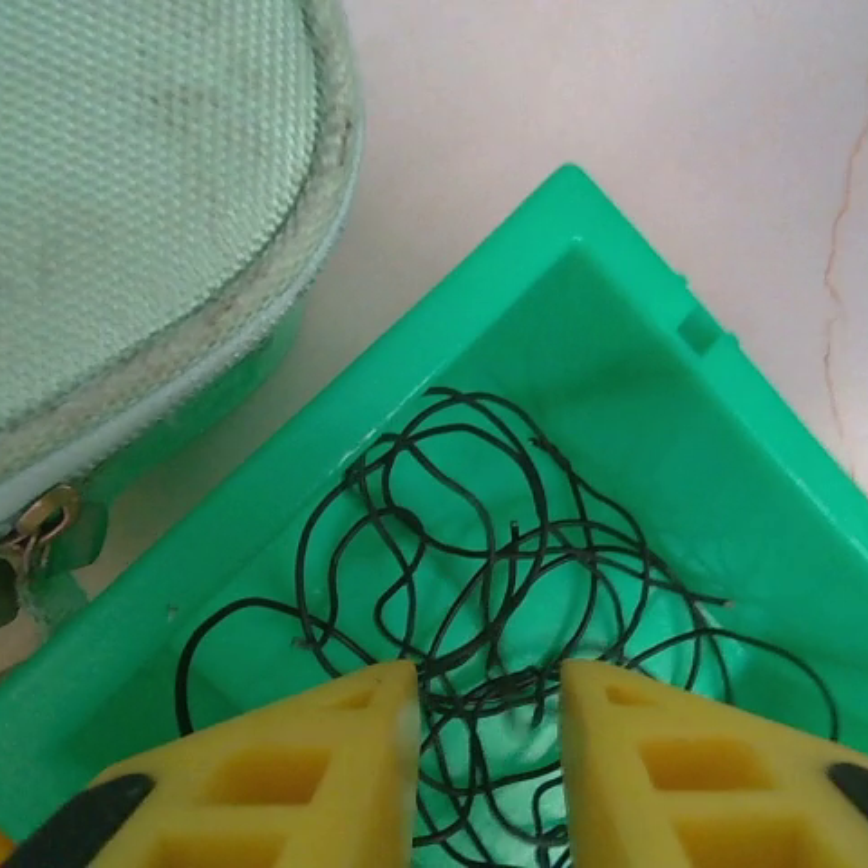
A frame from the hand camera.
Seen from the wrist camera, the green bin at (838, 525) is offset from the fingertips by 61 mm right.
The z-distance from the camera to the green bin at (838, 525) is 123 mm.
